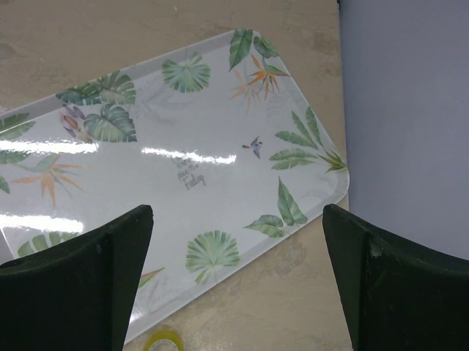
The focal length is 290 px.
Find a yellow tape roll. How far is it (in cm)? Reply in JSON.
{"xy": [170, 338], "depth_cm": 33.5}
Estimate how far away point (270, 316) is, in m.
0.381
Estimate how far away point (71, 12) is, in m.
0.405
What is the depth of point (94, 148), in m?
0.368
